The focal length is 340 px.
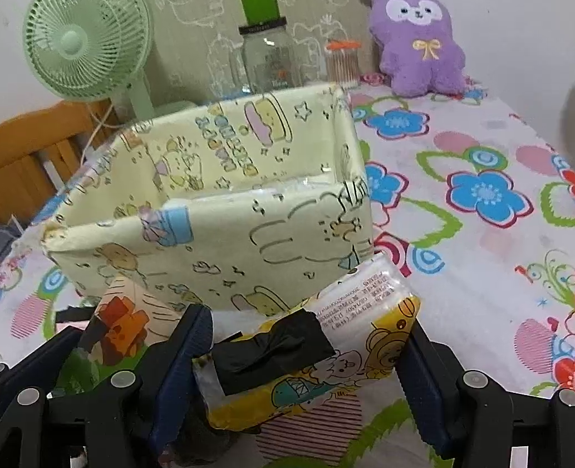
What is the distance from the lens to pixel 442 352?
8.7 cm

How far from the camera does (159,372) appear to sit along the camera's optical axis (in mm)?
80

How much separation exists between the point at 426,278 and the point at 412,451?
11.5 cm

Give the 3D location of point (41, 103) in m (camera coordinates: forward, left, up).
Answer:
(0.624, 0.595, 0.305)

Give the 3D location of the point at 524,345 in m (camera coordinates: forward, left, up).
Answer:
(0.160, -0.139, -0.067)

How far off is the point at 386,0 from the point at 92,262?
0.535 m

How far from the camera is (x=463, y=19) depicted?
481 millimetres

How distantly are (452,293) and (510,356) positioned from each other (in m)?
0.058

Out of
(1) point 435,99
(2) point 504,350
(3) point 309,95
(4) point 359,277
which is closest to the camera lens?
(4) point 359,277

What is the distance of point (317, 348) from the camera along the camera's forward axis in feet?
0.300

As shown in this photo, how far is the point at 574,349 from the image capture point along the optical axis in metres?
0.143

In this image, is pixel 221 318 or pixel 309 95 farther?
pixel 309 95

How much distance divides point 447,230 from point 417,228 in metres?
0.024

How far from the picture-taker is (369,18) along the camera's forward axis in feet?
1.524

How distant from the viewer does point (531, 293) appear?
0.182 metres

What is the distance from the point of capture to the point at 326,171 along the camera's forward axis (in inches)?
11.74

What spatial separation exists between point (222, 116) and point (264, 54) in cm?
23.2

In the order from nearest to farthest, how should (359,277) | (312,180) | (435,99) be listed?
(359,277) → (312,180) → (435,99)

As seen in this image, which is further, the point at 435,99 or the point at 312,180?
the point at 435,99

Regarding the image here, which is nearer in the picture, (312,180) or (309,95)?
(309,95)

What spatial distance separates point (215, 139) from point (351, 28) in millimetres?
412

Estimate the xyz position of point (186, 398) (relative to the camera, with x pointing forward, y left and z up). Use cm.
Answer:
(8.8, 2.9, -4.7)

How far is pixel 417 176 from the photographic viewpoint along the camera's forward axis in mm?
304
